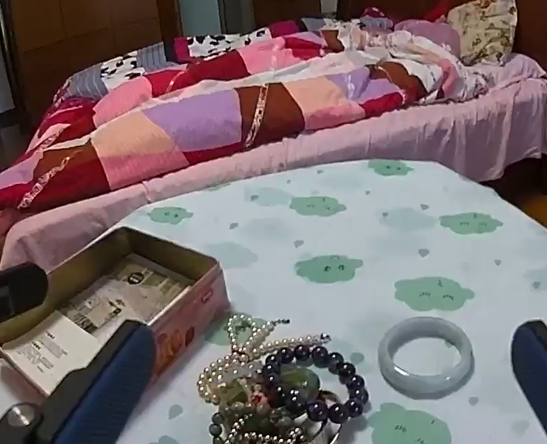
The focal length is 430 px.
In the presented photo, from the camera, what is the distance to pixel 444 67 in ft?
4.293

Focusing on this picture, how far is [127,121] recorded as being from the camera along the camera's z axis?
1077 millimetres

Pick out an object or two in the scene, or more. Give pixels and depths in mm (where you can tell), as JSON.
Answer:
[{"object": "dark bead bracelet", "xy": [314, 378]}, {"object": "round table", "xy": [412, 229], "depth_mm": 447}, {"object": "tin", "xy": [111, 305], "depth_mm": 403}]

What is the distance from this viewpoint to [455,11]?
1.692 metres

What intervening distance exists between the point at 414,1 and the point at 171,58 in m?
1.367

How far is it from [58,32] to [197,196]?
3.065 metres

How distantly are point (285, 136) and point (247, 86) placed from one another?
0.202 metres

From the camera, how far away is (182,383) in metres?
0.319

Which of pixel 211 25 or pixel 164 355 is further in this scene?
pixel 211 25

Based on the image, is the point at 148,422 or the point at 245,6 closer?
the point at 148,422

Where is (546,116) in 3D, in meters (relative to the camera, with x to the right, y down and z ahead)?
(1.046, -0.405, 1.372)

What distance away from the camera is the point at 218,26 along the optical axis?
394.1 centimetres

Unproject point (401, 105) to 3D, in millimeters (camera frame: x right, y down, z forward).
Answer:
(401, -370, 1278)

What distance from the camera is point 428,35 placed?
1557 mm

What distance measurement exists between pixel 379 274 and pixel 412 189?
0.165m

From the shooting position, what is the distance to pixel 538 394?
3.28 inches

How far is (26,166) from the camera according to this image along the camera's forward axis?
100.8cm

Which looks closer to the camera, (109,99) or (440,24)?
(109,99)
